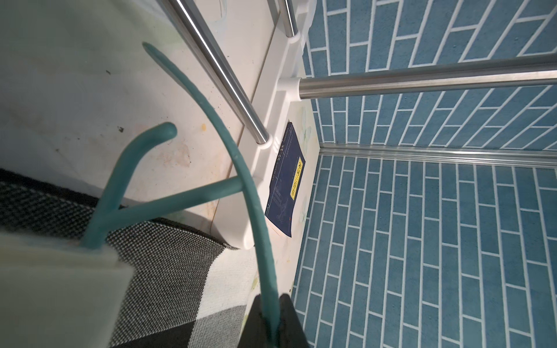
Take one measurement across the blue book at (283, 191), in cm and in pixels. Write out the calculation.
Physical span: about 18.5 cm
Edge pixels: (277, 227), (295, 132)
Apparent span = sqrt((295 - 277)^2 + (227 - 132)^2) = 97 px
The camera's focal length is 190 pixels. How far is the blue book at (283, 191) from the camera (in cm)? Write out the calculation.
Depth = focal length * physical span / apparent span = 190 * 18.5 / 97 = 36.2 cm
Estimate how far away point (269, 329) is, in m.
0.07
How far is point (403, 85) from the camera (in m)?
0.21
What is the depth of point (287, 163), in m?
0.39
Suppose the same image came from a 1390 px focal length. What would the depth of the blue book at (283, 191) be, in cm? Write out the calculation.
Depth = focal length * physical span / apparent span = 1390 * 18.5 / 97 = 265.1 cm
